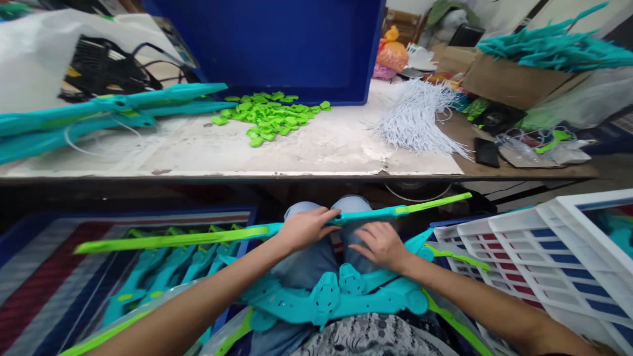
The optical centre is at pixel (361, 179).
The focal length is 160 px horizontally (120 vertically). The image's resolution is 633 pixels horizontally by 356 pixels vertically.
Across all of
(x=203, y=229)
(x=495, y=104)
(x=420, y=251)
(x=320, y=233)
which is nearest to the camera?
(x=320, y=233)

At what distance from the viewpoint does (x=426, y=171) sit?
43.4cm

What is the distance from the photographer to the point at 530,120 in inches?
21.47

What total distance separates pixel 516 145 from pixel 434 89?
1.408 feet

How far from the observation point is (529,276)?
0.337 m

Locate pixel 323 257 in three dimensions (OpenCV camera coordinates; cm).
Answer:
(-9.1, 24.7, 37.2)

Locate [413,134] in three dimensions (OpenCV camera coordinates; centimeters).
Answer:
(15.9, -17.8, 48.4)

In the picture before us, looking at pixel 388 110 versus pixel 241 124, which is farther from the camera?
pixel 388 110

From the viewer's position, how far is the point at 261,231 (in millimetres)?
312

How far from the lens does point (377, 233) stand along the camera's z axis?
1.028 feet

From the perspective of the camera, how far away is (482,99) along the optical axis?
24.87 inches

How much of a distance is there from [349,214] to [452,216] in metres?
0.881

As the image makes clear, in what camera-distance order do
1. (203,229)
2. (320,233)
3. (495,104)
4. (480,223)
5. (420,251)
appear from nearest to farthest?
1. (320,233)
2. (420,251)
3. (480,223)
4. (495,104)
5. (203,229)

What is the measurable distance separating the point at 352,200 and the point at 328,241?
152 mm

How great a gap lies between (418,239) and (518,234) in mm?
222

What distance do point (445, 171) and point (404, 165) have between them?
0.121 meters

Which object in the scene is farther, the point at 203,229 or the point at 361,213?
the point at 203,229

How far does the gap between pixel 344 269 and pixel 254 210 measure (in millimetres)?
446

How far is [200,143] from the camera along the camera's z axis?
0.387 m

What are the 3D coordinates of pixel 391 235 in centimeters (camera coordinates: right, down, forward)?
(5.9, 15.3, 31.6)

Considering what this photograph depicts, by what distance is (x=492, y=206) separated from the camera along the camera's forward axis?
85.4cm

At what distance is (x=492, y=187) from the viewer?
139.1 centimetres

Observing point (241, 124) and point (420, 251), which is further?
point (241, 124)
